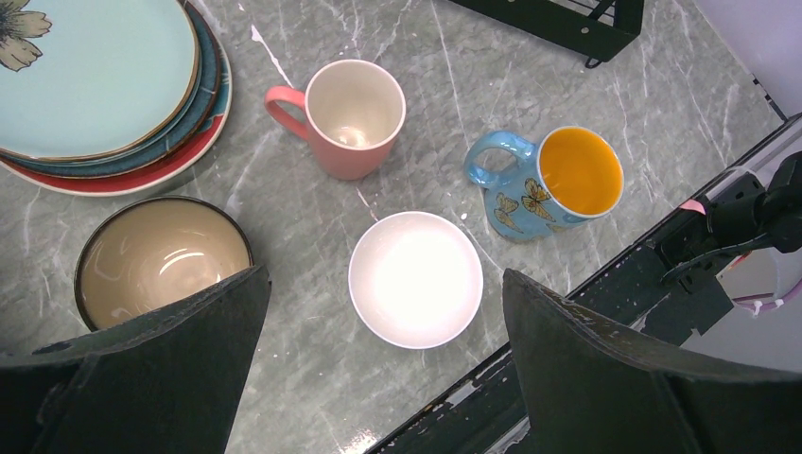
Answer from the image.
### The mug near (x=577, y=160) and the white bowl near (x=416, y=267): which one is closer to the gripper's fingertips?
the white bowl

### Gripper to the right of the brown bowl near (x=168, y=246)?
yep

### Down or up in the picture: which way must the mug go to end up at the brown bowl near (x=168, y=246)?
down

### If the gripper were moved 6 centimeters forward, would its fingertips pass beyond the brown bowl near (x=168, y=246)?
nope

